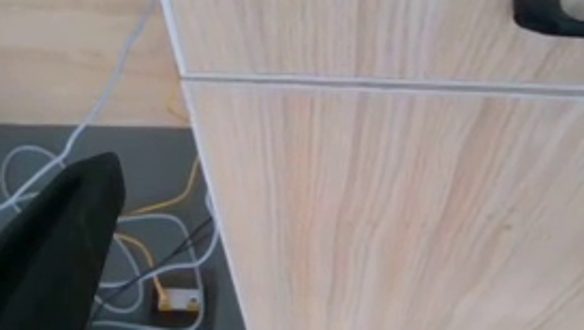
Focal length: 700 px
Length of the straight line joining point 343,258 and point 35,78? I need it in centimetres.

Roughly 79.5 centimetres in a straight line.

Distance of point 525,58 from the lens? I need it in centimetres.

Approximately 38.7 centimetres.

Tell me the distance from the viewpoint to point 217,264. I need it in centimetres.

Point 217,264 sits about 120.1 centimetres away.

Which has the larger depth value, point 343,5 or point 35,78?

I think point 35,78.

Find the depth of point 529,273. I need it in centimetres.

That's 64.8 centimetres.

